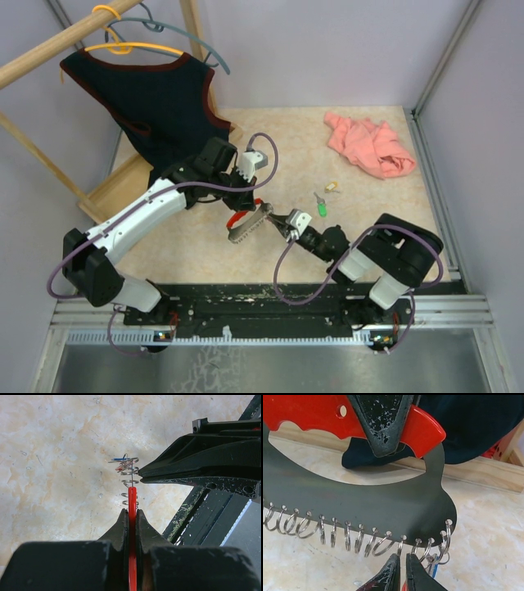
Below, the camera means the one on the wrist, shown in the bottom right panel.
Given the gripper's current pointing direction, how far ahead of the fingertips is the red handle at pixel 307,405?
[1] 6.1 cm
[2] 3.0 cm
[3] 1.5 cm
Answer:
1
The red handle at pixel 307,405, relative to the gripper: left side or right side?
[1] left
[2] right
Answer:
1
Sideways distance, fingertips to the dark metal plate at pixel 350,500?
[1] 3.5 cm right
[2] 3.5 cm left
Answer:
2
